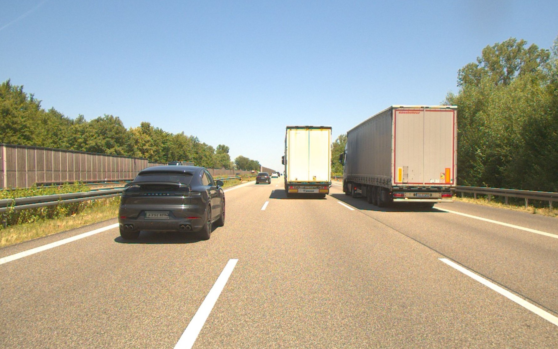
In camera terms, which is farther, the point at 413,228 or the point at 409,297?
the point at 413,228

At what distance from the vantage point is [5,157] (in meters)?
48.9

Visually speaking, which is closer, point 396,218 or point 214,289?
point 214,289

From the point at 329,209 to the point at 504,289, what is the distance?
1403cm

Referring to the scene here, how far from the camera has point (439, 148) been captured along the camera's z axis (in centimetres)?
1891

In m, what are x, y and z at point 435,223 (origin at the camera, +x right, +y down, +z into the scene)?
(4.67, 1.39, 15.25)

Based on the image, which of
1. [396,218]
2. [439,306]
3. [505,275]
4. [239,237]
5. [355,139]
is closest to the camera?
[439,306]

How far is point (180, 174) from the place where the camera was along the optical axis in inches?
387

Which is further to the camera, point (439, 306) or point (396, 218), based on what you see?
point (396, 218)

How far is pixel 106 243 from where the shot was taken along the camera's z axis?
29.8 feet

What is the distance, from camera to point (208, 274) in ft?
25.2

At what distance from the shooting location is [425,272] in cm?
790

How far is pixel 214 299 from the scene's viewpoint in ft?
20.4

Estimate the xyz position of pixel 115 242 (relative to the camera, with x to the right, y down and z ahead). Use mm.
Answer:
(-2892, 1152, 9063)

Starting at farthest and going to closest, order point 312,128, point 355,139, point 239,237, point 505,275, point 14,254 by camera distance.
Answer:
point 355,139 > point 312,128 > point 239,237 > point 14,254 > point 505,275

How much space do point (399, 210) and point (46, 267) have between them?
14505 millimetres

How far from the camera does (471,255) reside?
9461mm

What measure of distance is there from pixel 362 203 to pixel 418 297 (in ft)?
60.9

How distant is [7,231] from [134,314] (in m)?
9.10

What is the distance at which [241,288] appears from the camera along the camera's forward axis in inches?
266

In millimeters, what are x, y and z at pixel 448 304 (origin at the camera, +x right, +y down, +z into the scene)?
(1975, 1440, 5942)

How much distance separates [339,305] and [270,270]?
240cm

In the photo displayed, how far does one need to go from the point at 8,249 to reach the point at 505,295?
913cm
